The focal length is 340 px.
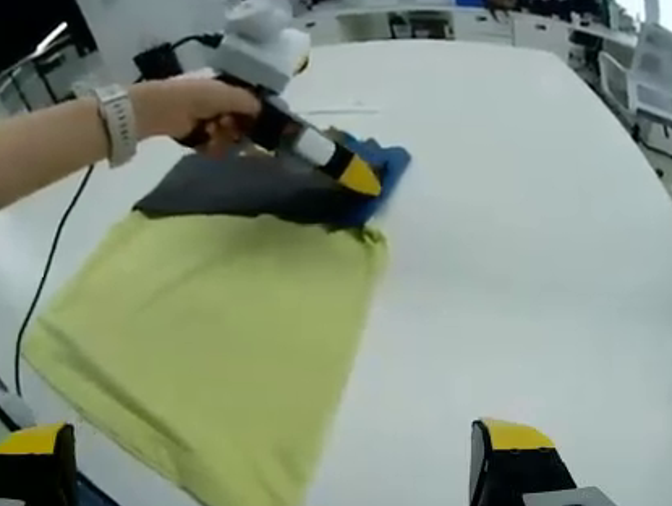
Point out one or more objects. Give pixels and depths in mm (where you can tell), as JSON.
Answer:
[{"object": "white oval tabletop", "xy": [536, 245], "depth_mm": 264}, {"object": "black cable", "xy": [44, 274]}, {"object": "wristwatch", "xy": [119, 125], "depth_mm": 194}]

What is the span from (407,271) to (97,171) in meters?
0.679

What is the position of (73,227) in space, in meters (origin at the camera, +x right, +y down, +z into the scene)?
(-0.417, -0.049, 0.435)

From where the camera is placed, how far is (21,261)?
15.88 inches

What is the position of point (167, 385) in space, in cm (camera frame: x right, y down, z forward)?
(-12.0, 9.6, 21.4)

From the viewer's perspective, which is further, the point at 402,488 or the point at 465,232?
the point at 465,232

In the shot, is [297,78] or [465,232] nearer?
[465,232]

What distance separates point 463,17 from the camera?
1690 mm

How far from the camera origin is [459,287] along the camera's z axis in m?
0.248

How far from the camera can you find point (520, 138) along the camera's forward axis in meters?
0.395

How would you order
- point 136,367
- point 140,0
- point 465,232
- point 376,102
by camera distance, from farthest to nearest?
point 140,0
point 376,102
point 465,232
point 136,367

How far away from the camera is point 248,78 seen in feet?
0.774

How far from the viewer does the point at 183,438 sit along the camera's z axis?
18.1cm

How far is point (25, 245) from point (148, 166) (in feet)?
0.958

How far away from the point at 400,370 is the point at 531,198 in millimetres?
229

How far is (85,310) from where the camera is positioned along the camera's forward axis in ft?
0.936

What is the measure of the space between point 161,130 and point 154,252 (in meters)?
0.157

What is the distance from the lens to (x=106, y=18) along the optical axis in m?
2.143
